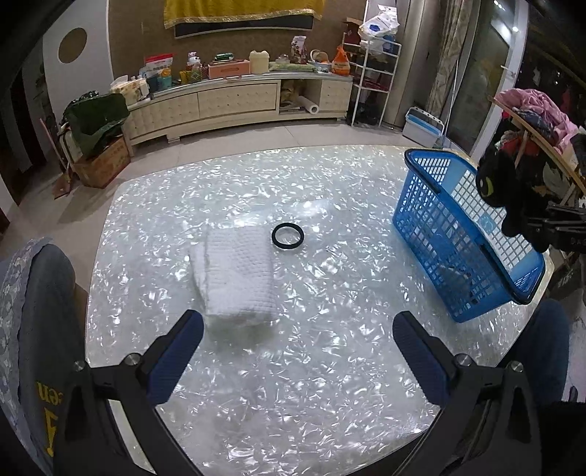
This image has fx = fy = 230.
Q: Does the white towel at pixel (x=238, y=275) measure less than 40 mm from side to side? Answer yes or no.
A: No.
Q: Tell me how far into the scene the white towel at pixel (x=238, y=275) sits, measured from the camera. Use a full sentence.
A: The white towel at pixel (x=238, y=275) lies at roughly 253 mm from the camera.
